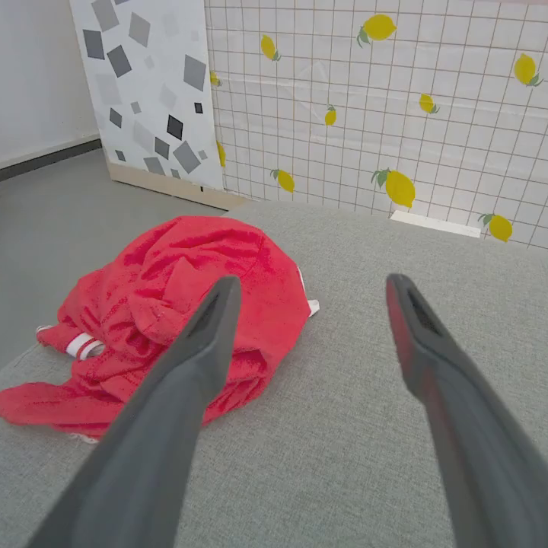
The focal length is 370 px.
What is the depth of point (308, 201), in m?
1.119
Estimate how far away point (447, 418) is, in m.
0.076
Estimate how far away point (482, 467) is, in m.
0.064
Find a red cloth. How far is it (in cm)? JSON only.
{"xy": [129, 305], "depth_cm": 22.9}
